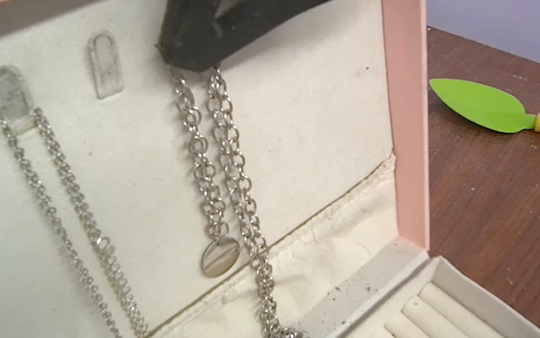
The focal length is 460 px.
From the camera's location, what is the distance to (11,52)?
12.8cm

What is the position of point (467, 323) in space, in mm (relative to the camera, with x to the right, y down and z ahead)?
(109, 80, 249)

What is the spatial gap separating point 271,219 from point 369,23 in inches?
3.84

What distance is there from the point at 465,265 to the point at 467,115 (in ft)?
0.588

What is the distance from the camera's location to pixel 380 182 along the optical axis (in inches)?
9.91

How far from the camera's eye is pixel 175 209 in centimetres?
18.5

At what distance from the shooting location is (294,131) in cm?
20.9

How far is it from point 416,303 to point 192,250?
0.454 feet

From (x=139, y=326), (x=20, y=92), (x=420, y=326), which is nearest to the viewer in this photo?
(x=20, y=92)

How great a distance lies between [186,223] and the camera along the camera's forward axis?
0.190 m

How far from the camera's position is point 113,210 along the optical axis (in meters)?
0.169

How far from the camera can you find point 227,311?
0.714ft

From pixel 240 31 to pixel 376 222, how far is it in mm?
152

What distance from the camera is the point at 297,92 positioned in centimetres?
20.2

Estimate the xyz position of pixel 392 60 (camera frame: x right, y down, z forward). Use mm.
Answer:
(62, -50, 227)

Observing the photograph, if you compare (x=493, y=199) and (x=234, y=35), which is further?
(x=493, y=199)

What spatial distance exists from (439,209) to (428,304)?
0.408 feet

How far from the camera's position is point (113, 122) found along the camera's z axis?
6.21 inches

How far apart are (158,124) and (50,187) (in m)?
0.041

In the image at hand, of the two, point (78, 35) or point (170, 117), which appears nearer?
point (78, 35)

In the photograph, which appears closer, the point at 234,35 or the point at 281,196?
the point at 234,35

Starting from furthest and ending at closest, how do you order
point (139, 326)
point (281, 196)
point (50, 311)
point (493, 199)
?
point (493, 199), point (281, 196), point (139, 326), point (50, 311)

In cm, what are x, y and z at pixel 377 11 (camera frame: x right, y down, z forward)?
(5.1, -6.9, 21.4)
